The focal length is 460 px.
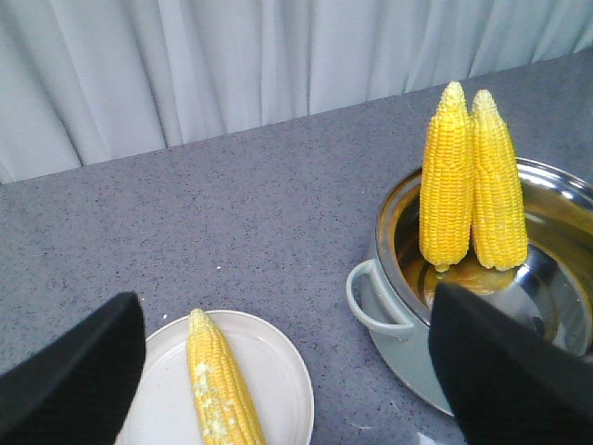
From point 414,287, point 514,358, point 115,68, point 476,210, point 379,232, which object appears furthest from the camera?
point 115,68

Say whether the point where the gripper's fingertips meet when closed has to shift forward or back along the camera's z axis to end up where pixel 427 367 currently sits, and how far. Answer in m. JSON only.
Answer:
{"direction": "forward", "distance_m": 0.262}

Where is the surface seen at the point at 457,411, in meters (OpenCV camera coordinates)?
(0.040, 0.048, 0.108)

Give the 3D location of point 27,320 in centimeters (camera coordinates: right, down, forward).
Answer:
(-29.1, 13.3, 52.5)

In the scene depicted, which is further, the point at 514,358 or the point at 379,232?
the point at 379,232

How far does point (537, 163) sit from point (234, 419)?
38.1cm

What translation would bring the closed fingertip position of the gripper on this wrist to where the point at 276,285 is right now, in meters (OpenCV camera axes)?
(-0.011, 0.067, 0.423)

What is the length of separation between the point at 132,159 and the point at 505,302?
0.544 m

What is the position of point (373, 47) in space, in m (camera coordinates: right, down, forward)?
(0.139, -0.242, 0.723)

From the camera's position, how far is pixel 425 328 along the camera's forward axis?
1.179 feet

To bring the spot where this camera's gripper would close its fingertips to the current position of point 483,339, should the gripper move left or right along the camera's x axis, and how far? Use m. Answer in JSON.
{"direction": "right", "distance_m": 0.040}

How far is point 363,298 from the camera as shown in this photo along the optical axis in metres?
0.437

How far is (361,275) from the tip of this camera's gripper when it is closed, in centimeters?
30.3

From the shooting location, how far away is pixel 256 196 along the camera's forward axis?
0.648 meters

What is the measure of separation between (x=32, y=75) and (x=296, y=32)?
360mm

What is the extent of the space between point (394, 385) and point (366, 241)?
180 millimetres

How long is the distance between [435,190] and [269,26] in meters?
0.345

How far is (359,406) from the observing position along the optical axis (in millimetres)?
445

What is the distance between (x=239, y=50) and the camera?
0.666 metres

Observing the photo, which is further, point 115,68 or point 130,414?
point 115,68

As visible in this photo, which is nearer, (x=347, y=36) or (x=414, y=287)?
(x=414, y=287)

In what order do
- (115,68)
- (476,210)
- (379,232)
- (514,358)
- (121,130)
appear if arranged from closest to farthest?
(514,358) < (379,232) < (476,210) < (115,68) < (121,130)

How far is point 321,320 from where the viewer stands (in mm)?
509

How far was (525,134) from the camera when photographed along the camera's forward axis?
71.7 centimetres

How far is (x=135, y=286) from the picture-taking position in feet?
1.803

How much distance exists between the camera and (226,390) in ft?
1.344

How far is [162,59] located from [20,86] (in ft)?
0.596
